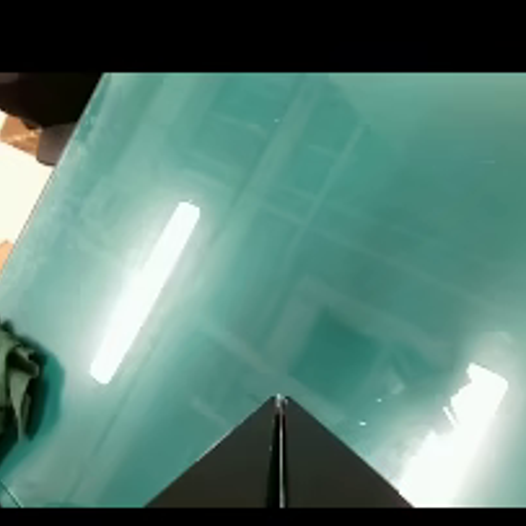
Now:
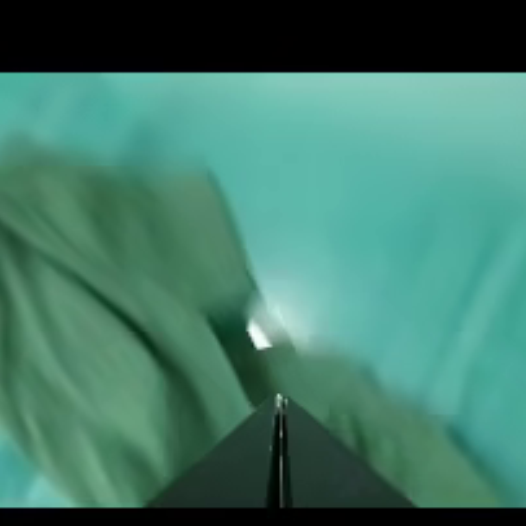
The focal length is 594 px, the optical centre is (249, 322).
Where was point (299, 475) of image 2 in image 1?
on the gripper
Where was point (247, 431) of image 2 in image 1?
on the gripper
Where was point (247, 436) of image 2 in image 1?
on the gripper
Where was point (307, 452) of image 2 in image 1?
on the gripper
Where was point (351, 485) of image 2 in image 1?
on the gripper
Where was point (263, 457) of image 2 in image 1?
on the gripper
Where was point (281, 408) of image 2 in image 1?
on the gripper
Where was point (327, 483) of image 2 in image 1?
on the gripper
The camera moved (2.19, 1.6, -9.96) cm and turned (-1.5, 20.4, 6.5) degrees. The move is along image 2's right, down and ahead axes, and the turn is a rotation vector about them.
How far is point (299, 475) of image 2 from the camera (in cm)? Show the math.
Same point in image 1: it moves with the camera, so can't triangulate
Depth ≈ 12.0 cm
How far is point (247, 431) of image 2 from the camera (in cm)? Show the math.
Same point in image 1: it moves with the camera, so can't triangulate
Depth ≈ 14.0 cm
